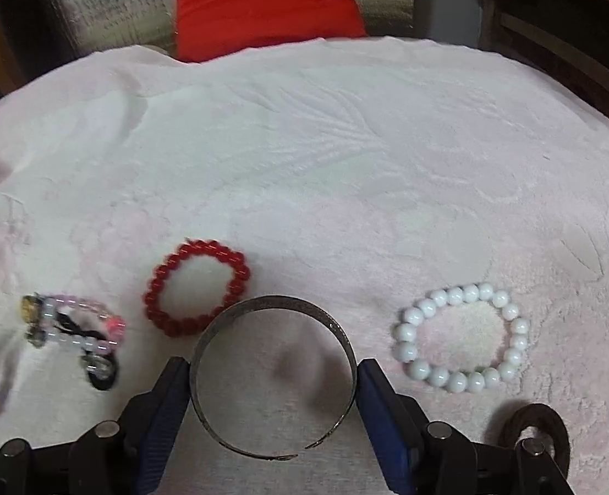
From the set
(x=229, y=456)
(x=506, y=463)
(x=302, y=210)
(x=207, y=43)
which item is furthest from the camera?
(x=207, y=43)

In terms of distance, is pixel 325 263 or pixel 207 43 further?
pixel 207 43

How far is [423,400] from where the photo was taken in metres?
0.13

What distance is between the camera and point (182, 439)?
0.13 m

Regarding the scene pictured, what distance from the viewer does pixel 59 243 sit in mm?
228

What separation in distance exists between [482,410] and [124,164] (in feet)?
1.11

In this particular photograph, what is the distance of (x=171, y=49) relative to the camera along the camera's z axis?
0.80 meters

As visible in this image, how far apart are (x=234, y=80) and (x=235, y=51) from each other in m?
0.27

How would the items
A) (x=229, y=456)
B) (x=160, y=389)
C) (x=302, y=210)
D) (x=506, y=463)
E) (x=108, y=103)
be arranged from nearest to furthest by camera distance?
(x=506, y=463), (x=160, y=389), (x=229, y=456), (x=302, y=210), (x=108, y=103)

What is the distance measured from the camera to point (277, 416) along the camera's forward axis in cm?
13.4

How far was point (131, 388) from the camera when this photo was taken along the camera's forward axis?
14.7 centimetres

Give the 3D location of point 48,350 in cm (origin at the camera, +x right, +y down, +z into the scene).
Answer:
(-16.7, 6.5, 16.7)

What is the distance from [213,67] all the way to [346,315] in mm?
443

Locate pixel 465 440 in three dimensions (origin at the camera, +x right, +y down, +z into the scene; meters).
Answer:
(0.043, 0.048, 0.069)

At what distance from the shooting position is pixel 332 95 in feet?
1.05

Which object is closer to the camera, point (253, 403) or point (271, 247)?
point (253, 403)

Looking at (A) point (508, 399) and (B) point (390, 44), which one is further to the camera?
(B) point (390, 44)

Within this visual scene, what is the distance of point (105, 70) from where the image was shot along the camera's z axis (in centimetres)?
42.8

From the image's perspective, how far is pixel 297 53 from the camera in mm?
441

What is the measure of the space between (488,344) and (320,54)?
0.43 m

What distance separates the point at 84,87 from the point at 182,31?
283 mm

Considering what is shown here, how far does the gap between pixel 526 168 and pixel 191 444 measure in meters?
0.30

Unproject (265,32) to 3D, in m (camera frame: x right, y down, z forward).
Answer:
(-0.066, -0.436, 0.578)
